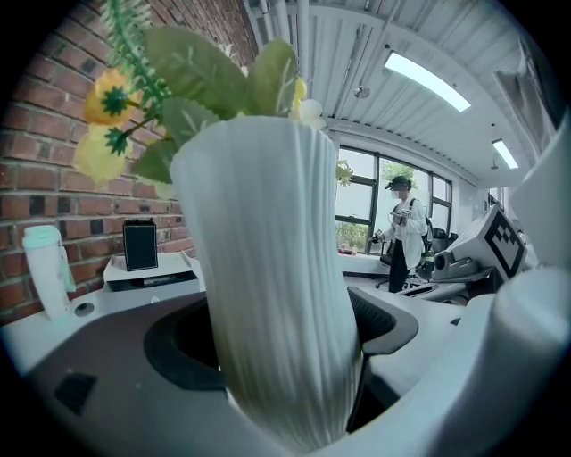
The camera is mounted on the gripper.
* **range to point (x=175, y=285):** 25.8 cm
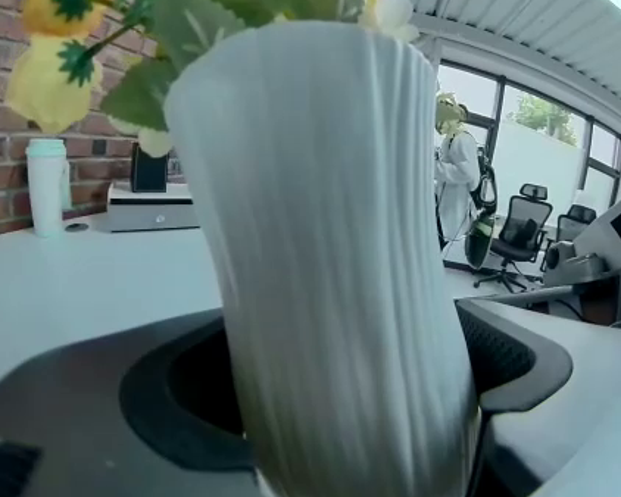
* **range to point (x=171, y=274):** 38.5 cm
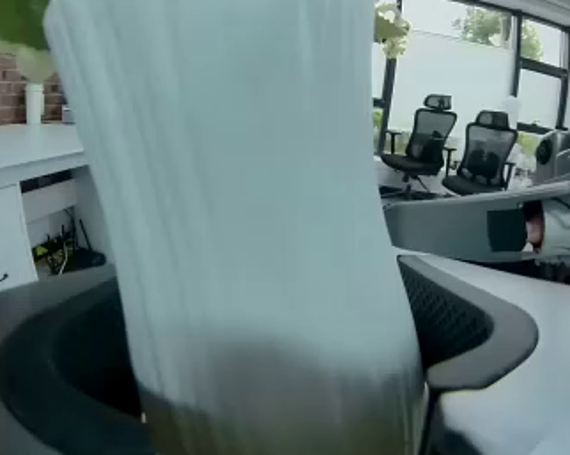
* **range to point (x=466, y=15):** 227.5 cm
